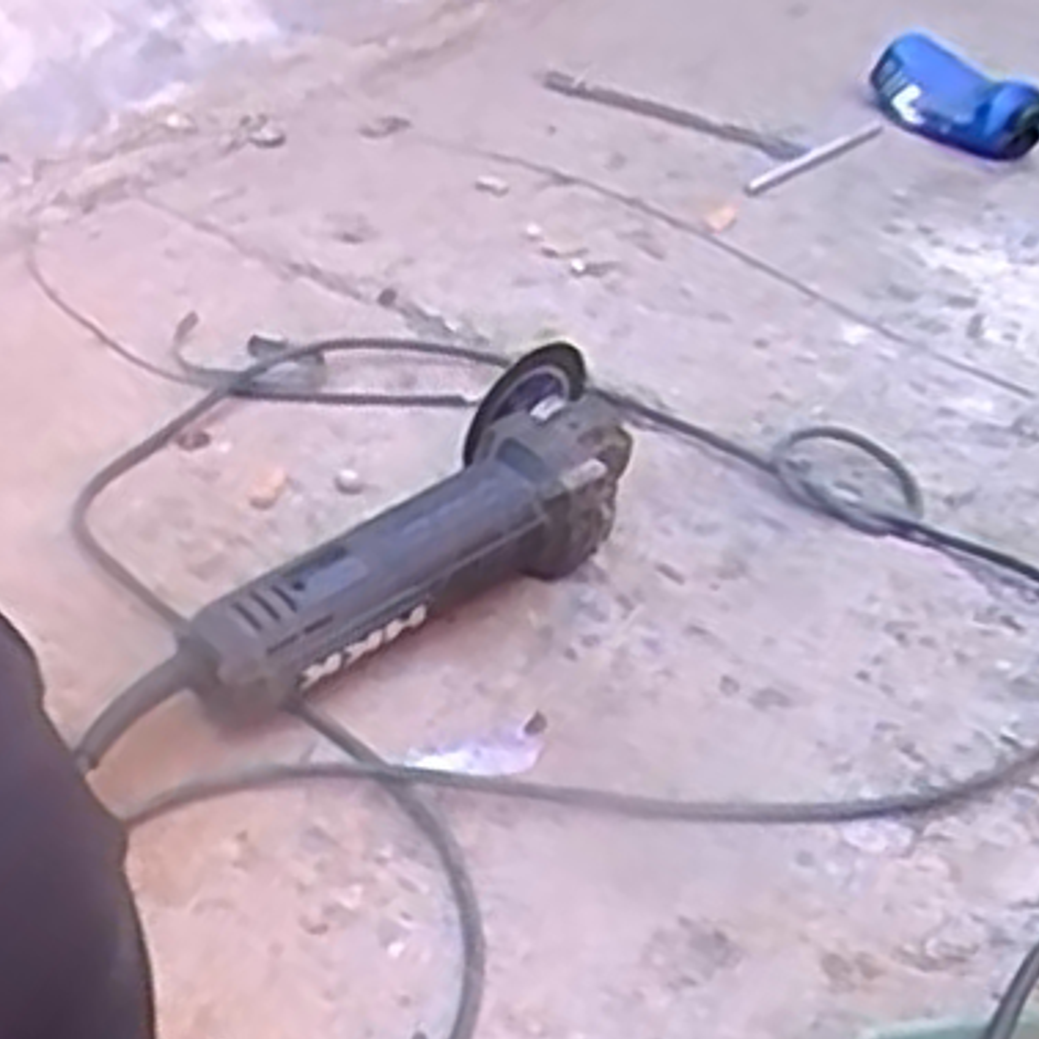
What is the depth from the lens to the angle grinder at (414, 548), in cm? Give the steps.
Edges: (223, 714), (614, 409)
Actual size across the line of sight ≈ 24.7 cm
Apparent size = √((614 − 223)² + (714 − 409)²) = 496 px
Focal length ≈ 1610 px
Distance = focal length × actual size / apparent size = 1610 × 24.7 / 496 = 80.2 cm
